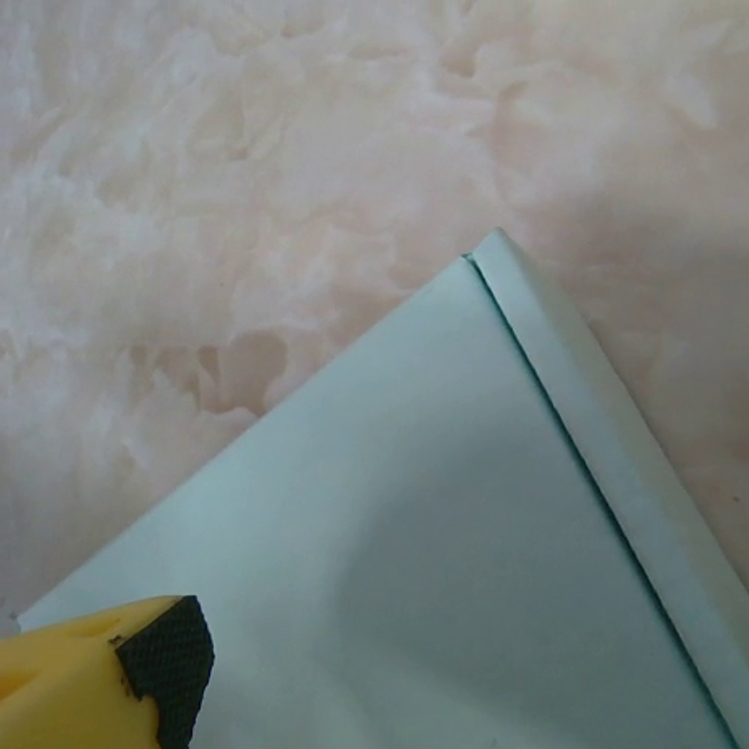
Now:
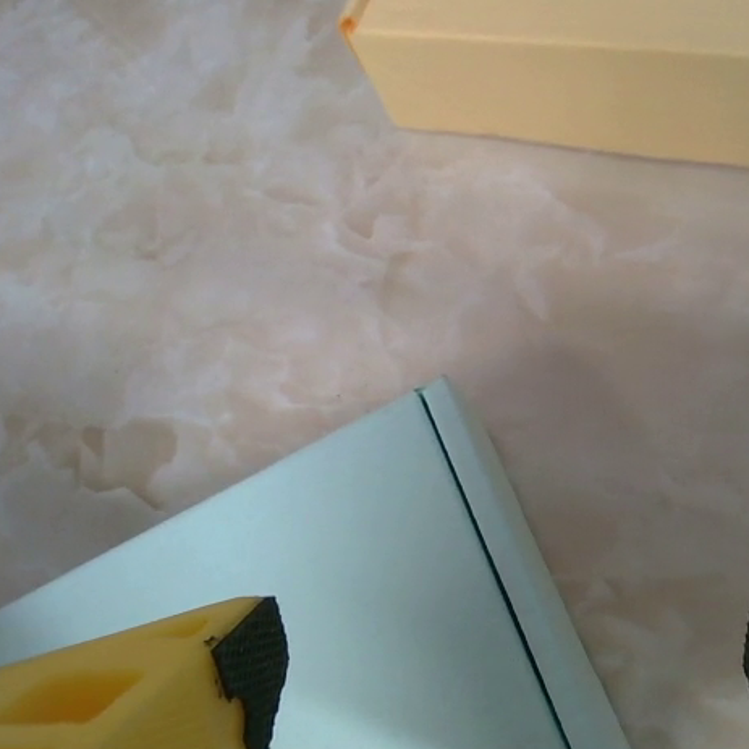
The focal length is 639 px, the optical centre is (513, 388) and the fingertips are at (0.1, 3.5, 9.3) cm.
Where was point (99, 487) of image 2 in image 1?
[218, 409]
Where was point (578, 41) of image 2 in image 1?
out of view
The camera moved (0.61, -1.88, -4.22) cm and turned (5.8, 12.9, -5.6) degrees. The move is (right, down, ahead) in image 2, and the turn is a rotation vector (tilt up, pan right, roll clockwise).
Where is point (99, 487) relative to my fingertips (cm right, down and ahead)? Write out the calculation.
In image 1: (218, 409)
Lens distortion: small
Without the rotation = (218, 409) rotated by (-5.8, -12.9, 5.6) degrees = (12, 441)
Shift in x = 12 - 99 = -87 px
Pixels from centre = 12 - 513 = -501 px
Depth = (focal length * move right - pixels from centre * move ahead) / shift = (639 * 0.61 - (-501) * (-4.22)) / (-87) = (389.79 - 2114.22) / (-87) = -1724.43 / (-87) = 19.8 cm
Right of the camera ~ -13.0 cm
Down from the camera ~ 3.1 cm
From the fingertips = (right, down, depth) - fingertips = (-13.0, 3.1, 19.8) - (0.1, 3.5, 9.3) = (-13.1, -0.4, 10.5) cm
Between the fingers? no
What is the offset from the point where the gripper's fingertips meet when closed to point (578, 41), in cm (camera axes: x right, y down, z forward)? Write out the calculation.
In image 1: out of view, so can't triangulate
Estimated depth ~ 16.7 cm
Right of the camera = (x - centre x) * depth / focal length = (578 - 513) * 16.7 / 639 = 1.7 cm
Down from the camera = (y - centre y) * depth / focal length = (41 - 388) * 16.7 / 639 = -9.1 cm
From the fingertips = (right, down, depth) - fingertips = (1.7, -9.1, 16.7) - (0.1, 3.5, 9.3) = (1.6, -12.6, 7.4) cm
Between the fingers? no
